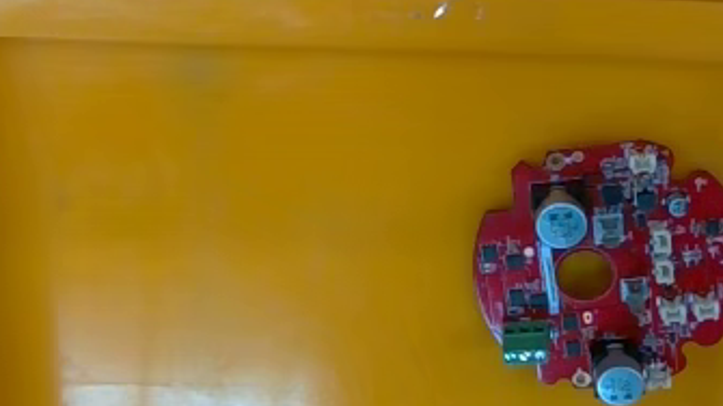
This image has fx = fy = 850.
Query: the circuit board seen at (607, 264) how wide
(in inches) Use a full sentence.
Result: The physical width of the circuit board seen at (607, 264) comes out to 3.4 in.
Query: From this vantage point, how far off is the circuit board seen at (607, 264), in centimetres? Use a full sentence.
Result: Looking through the camera, the circuit board seen at (607, 264) is about 28.9 cm away.
